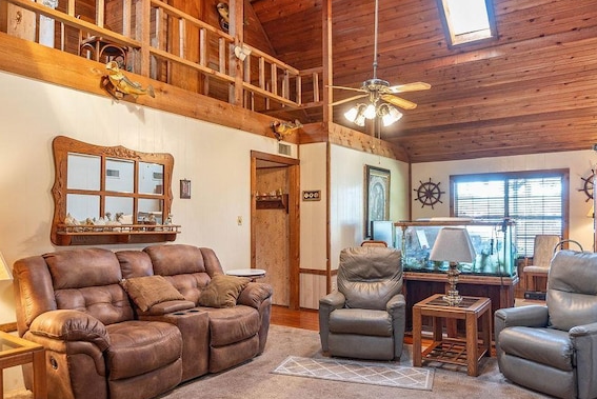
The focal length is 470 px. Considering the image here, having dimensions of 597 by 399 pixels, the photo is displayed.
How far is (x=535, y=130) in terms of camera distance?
25.7 ft

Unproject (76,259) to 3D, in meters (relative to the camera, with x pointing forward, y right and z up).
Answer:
(3.79, -1.78, -0.48)

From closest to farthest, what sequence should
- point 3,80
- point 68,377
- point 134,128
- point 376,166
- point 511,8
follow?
point 68,377, point 3,80, point 134,128, point 511,8, point 376,166

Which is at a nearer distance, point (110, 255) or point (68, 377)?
point (68, 377)

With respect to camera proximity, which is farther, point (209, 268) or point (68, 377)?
point (209, 268)

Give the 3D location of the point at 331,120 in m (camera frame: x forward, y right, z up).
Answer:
(6.80, 0.47, 1.15)

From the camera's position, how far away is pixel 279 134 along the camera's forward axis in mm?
6481

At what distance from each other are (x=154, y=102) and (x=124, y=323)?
2.25m

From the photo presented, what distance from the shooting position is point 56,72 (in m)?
4.01

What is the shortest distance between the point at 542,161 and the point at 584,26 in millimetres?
2722

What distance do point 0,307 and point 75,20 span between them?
2.47m

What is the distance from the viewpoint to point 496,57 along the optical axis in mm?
6684

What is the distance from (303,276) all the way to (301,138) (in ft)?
6.64

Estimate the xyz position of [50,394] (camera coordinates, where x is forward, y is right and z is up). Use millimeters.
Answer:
(3309, -1737, -1362)

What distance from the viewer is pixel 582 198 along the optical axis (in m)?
7.96

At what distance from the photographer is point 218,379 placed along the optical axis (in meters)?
4.00

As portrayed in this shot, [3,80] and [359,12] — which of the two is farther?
[359,12]

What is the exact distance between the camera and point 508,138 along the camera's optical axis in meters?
8.21

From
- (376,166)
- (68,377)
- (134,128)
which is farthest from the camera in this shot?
(376,166)

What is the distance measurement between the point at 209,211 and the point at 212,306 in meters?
1.36

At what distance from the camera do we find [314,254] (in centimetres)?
675

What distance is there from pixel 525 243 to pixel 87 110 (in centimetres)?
753

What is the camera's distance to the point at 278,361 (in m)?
4.45
